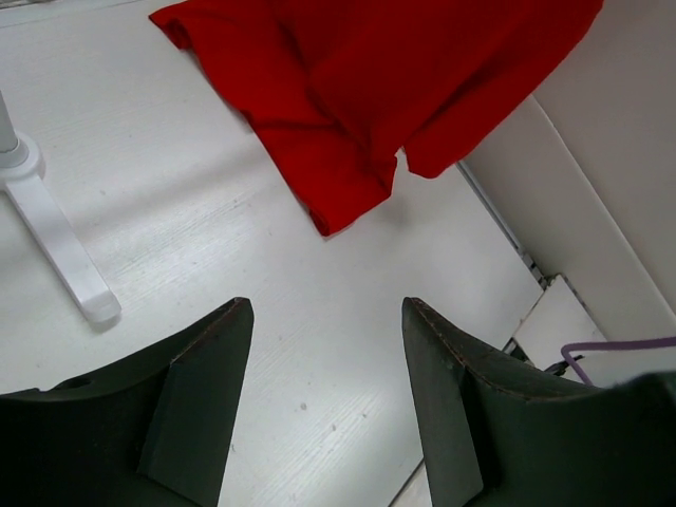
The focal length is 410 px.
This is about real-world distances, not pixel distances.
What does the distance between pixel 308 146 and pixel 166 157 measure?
193 millimetres

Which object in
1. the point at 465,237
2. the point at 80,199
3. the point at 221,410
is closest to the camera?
the point at 221,410

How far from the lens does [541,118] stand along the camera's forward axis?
0.644 m

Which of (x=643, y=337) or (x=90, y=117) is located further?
(x=643, y=337)

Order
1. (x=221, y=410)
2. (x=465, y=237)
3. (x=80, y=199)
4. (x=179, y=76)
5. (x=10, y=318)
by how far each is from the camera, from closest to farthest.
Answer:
(x=221, y=410) < (x=10, y=318) < (x=80, y=199) < (x=179, y=76) < (x=465, y=237)

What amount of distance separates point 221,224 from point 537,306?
0.543 metres

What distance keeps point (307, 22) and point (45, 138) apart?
0.381m

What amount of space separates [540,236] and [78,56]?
74.9 centimetres

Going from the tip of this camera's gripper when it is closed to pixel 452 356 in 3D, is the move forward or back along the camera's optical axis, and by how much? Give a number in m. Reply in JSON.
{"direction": "back", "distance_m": 0.062}

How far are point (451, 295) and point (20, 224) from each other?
0.545 m

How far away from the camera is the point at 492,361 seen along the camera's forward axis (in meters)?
0.085

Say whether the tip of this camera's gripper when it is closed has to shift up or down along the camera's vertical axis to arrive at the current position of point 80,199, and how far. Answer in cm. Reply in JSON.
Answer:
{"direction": "up", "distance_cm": 8.0}

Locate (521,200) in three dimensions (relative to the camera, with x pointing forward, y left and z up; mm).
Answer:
(739, -324, 106)

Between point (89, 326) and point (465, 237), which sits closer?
point (89, 326)

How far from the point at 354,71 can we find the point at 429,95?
0.416ft

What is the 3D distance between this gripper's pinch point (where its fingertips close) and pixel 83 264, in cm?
35.3

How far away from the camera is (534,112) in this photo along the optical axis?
0.645 metres

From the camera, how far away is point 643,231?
0.631 meters

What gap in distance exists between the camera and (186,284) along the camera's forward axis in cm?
45.9

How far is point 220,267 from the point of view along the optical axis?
0.482m

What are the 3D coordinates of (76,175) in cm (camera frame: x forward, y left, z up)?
(43.8, 28.3, 8.9)

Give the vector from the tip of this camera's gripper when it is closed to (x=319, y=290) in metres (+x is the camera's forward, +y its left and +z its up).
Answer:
(0.384, 0.022, -0.024)

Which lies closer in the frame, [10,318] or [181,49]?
[10,318]

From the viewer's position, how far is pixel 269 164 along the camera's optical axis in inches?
21.76

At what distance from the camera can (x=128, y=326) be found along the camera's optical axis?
42.1cm

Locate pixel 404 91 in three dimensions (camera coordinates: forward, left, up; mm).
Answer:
(534, -82, 218)

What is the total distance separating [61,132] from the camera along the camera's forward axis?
443 mm
